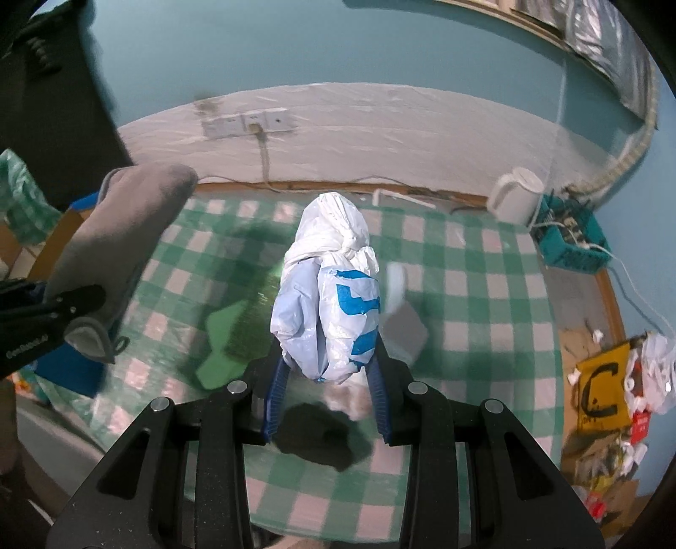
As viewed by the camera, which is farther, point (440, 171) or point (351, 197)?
point (351, 197)

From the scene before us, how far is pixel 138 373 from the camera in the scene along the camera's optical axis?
0.789 ft

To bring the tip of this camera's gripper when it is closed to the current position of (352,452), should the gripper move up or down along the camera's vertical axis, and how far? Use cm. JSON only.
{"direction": "down", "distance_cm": 13.2}

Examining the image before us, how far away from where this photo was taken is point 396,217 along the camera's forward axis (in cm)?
33.7

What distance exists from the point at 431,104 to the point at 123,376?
3.007 ft

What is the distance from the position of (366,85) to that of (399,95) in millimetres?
97

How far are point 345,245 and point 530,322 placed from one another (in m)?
0.281

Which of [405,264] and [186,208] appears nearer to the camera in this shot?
[405,264]

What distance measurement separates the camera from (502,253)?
0.988ft

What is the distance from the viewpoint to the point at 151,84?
0.589 metres

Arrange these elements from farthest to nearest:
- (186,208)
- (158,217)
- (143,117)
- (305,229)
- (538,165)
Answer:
(143,117) → (538,165) → (186,208) → (158,217) → (305,229)

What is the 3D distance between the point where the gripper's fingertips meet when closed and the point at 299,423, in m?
0.141

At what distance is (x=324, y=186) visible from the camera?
93.2 cm

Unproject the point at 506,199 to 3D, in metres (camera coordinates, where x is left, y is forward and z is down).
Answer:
(-0.551, 0.641, -0.228)

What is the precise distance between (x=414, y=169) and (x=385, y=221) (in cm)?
60.1

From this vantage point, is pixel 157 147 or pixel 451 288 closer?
pixel 451 288

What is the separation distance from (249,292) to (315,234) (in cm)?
21.5

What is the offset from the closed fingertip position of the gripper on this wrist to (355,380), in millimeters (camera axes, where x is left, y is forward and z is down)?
(-23, 80, 54)

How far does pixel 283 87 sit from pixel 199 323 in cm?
71.3

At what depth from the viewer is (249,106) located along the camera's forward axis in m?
0.693

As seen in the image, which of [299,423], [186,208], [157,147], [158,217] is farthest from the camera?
[157,147]

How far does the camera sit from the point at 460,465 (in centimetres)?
17.2

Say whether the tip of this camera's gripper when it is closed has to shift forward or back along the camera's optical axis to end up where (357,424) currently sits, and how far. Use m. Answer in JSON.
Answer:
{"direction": "forward", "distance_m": 0.092}

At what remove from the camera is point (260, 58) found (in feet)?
1.799

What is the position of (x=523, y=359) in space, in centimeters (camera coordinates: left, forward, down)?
(-22.5, 22.4, 9.8)

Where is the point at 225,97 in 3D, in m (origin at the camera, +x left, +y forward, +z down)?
(0.335, 0.664, -0.580)

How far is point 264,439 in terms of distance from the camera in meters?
0.064
